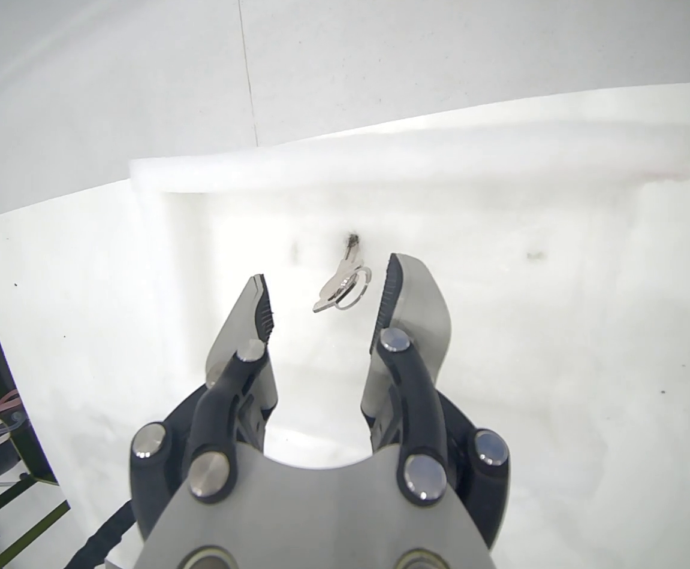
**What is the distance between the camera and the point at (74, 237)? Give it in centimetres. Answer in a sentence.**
From where the picture was taken, the point at (74, 237) is about 24.5cm away.

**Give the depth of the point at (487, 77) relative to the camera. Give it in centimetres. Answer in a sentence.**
Measured from the camera, the point at (487, 77) is 60.9cm away.

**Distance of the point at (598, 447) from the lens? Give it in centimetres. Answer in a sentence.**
The distance between the lens and the point at (598, 447) is 16.9cm.

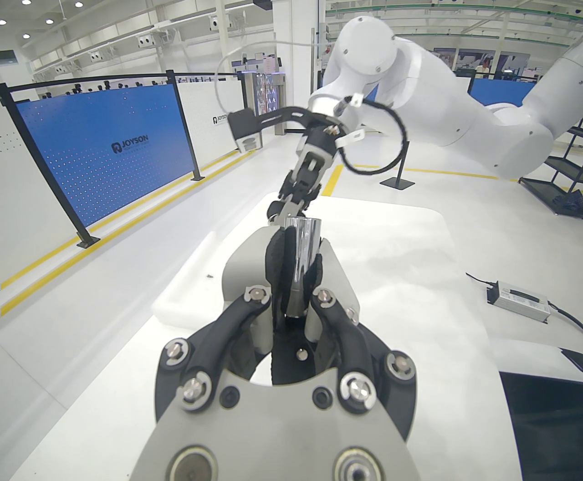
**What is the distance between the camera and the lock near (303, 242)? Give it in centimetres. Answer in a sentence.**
From where the picture was taken, the lock near (303, 242) is about 10.6cm away.

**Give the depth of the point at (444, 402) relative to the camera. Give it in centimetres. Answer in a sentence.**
Measured from the camera, the point at (444, 402) is 28.3cm away.

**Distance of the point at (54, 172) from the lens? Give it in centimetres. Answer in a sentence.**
The distance between the lens and the point at (54, 172) is 150.1cm.

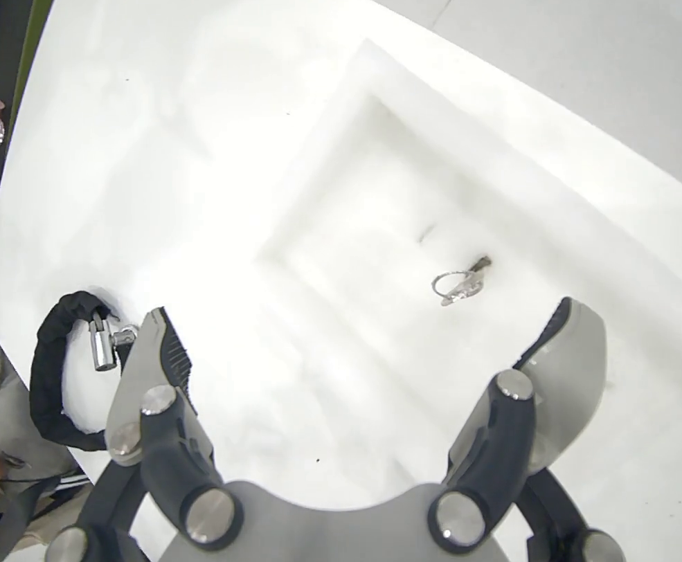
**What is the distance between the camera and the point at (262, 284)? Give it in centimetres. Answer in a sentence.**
From where the picture was taken, the point at (262, 284) is about 24.5cm away.

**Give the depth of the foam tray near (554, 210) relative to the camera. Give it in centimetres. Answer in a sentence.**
Measured from the camera, the foam tray near (554, 210) is 16.2cm away.

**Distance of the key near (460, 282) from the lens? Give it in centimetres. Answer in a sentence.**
The distance between the lens and the key near (460, 282) is 19.1cm.

